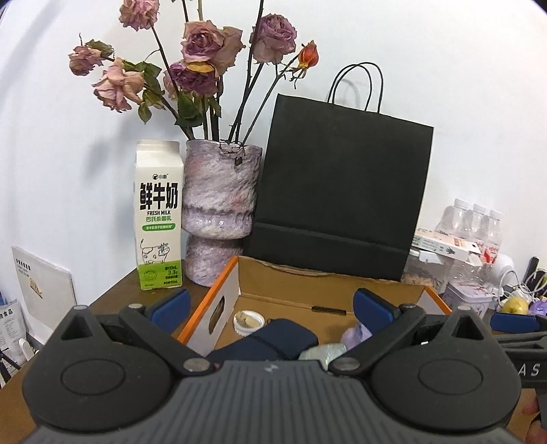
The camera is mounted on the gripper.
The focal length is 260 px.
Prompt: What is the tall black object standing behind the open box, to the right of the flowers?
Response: A black paper bag

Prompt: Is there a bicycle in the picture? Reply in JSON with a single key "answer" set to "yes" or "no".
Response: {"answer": "no"}

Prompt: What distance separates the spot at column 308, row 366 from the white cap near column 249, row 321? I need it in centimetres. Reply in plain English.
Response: 27.9 centimetres

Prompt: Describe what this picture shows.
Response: A black robot gripper is in front of an open cardboard box on a table, with a vase of dried flowers, a carton and a black bag behind it.

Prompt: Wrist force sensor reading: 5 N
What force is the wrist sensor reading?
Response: The wrist force sensor reads 5 N.

